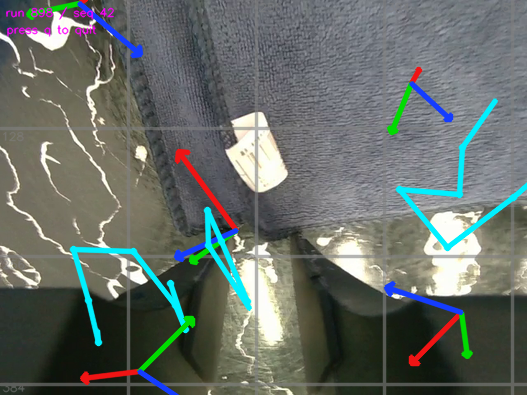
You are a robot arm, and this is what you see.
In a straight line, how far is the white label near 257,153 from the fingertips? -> Around 4.8 centimetres, I'd say.
